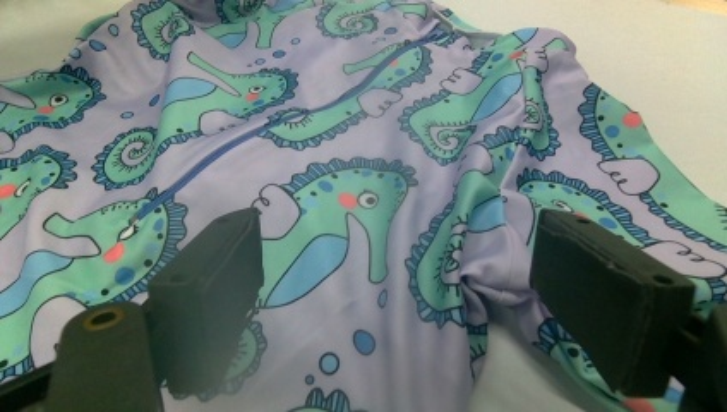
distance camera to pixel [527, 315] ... 4.8 inches
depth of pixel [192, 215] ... 6.0 inches
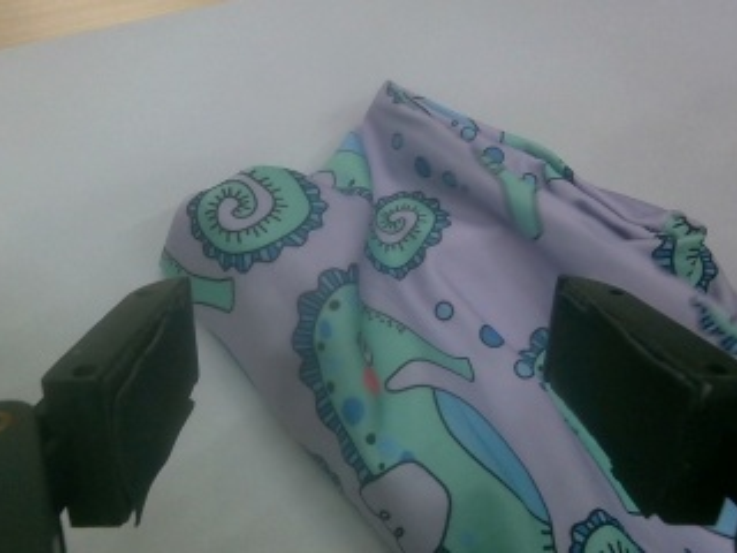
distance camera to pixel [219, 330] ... 5.8 inches
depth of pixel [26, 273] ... 6.1 inches
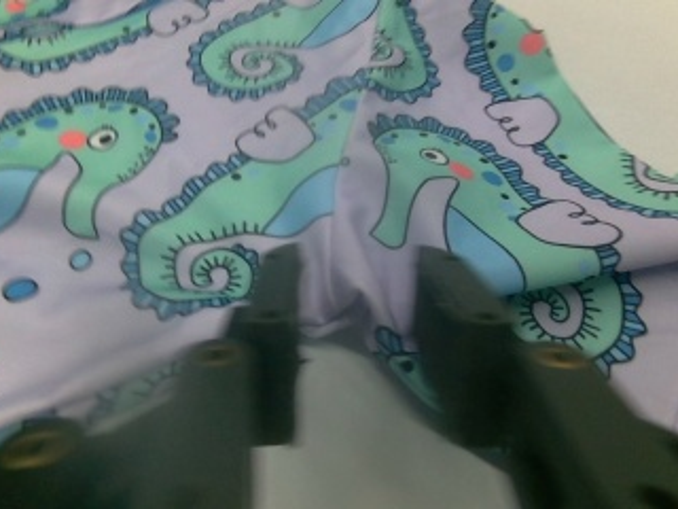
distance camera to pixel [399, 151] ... 5.4 inches
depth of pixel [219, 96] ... 6.5 inches
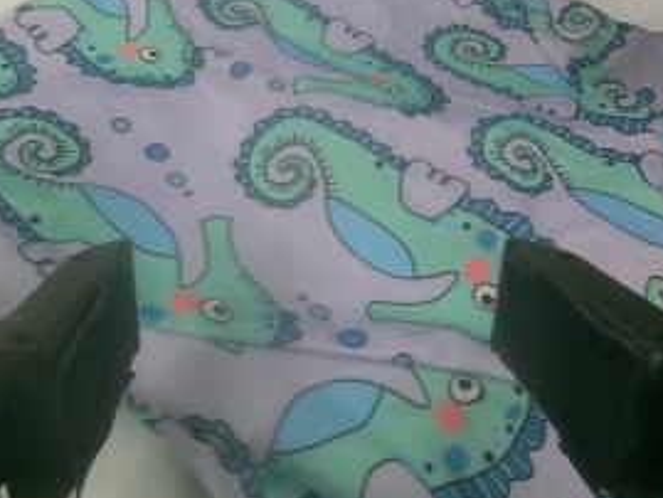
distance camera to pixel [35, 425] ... 2.5 inches
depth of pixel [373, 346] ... 6.7 inches
